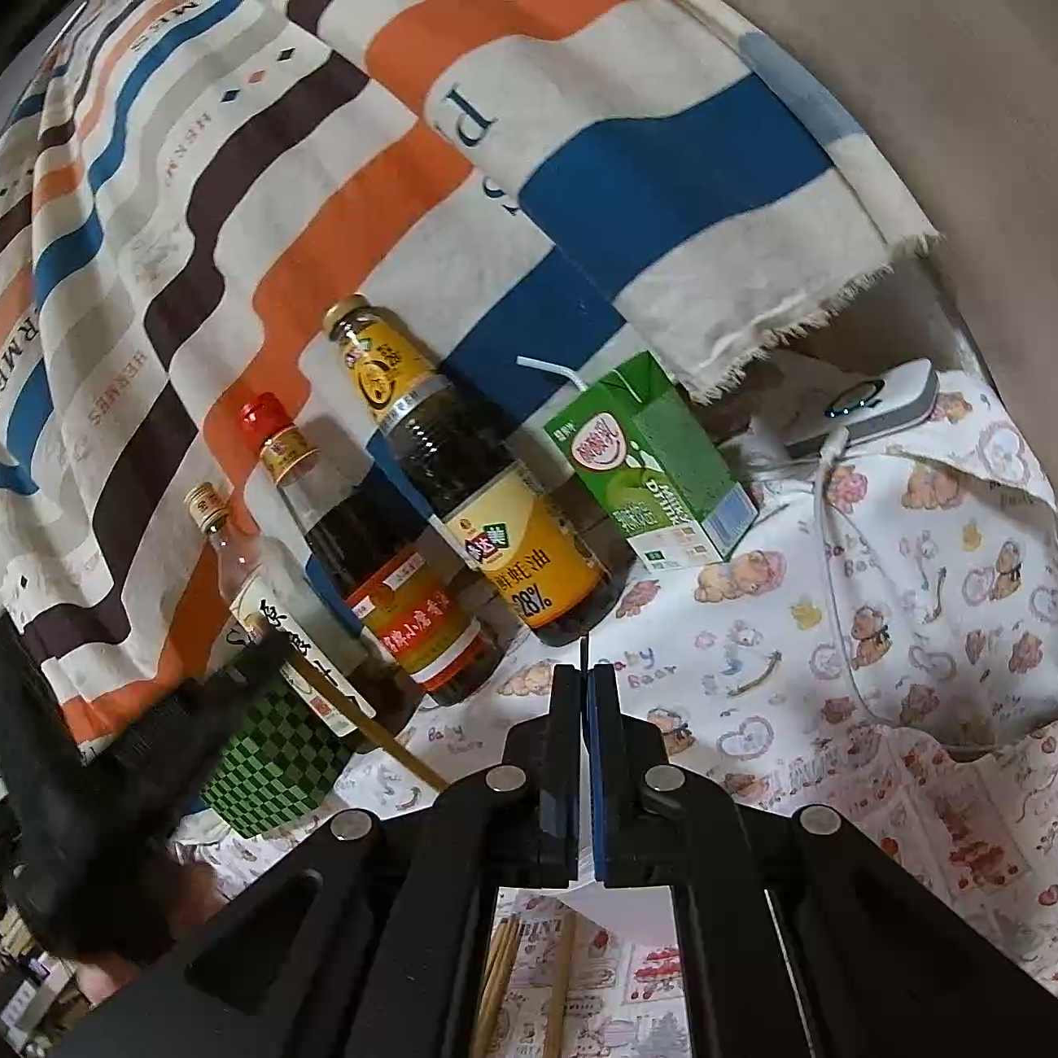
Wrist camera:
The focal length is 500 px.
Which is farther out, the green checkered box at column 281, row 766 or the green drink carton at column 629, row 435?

the green checkered box

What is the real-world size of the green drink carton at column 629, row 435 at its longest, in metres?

0.106 m

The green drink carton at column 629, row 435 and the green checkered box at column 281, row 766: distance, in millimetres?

347 mm

